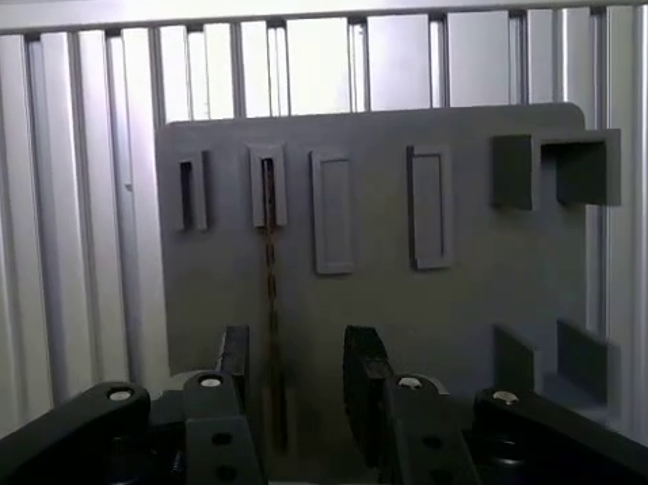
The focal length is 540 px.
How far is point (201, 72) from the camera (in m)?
0.261
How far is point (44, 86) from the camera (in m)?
0.262
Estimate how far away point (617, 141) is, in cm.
21.9
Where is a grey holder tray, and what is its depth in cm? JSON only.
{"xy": [427, 230], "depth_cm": 25.1}
